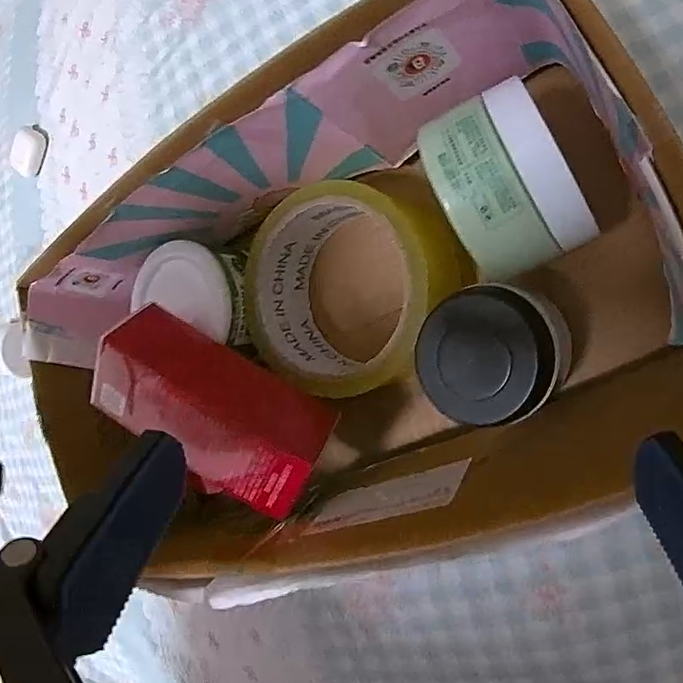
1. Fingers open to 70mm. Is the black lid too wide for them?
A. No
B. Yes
A. No
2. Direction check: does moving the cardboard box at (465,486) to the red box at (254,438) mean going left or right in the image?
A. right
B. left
B. left
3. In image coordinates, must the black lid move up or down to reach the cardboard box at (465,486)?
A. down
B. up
A. down
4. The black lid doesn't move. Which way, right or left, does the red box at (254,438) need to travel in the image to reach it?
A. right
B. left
A. right
